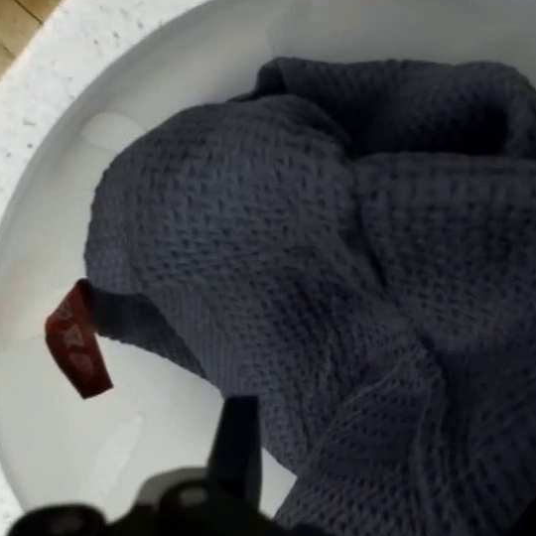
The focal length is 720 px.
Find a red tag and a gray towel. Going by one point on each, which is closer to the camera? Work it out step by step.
Red tag: at (67, 326), depth ≈ 20.7 cm
Gray towel: at (372, 249), depth ≈ 17.8 cm
Depths: 17.8 < 20.7
Closer: gray towel
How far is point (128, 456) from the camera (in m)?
0.246
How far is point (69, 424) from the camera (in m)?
0.213
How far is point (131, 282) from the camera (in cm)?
20.6
